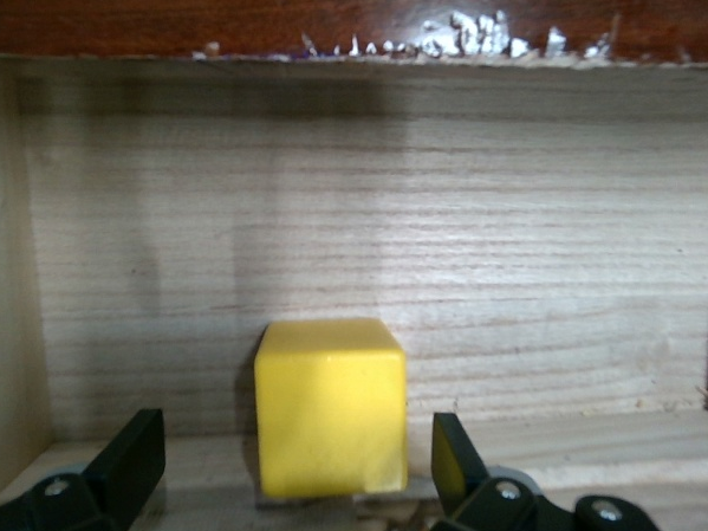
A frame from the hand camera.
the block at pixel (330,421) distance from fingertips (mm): 13
